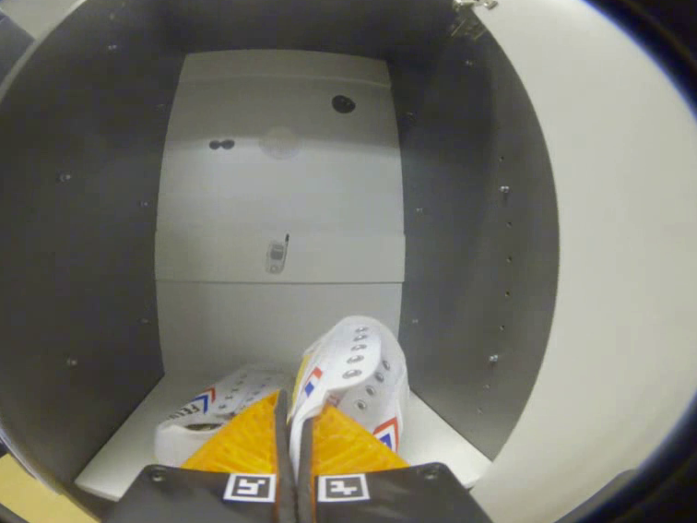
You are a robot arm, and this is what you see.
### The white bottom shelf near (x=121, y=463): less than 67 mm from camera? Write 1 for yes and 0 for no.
0

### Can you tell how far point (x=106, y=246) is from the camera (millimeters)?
216 mm

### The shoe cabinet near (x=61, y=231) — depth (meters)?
0.145 m

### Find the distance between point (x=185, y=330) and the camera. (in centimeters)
35.0 cm

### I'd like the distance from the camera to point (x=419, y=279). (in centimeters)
38.0 cm

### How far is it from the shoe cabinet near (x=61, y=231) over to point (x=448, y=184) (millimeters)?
367 mm

